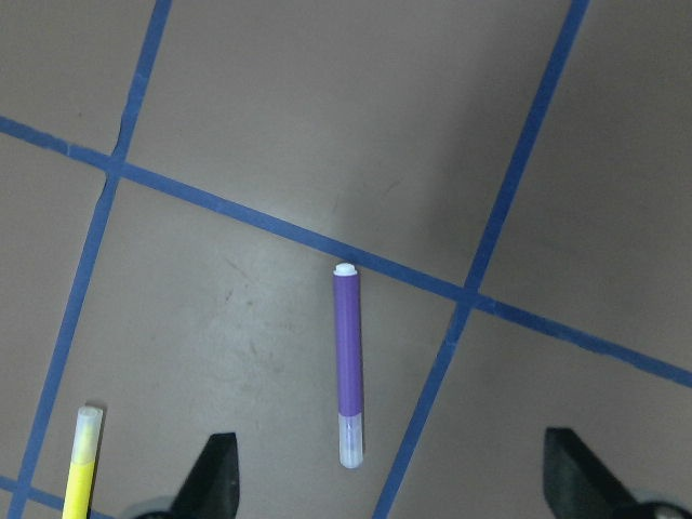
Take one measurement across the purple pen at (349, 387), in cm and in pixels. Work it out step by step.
Physical span: about 14.3 cm
Edge pixels: (345, 263), (353, 467)
Apparent span = sqrt((353 - 345)^2 + (467 - 263)^2) = 204 px
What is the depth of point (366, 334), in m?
0.334
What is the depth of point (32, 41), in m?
0.314
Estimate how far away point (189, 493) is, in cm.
11.2
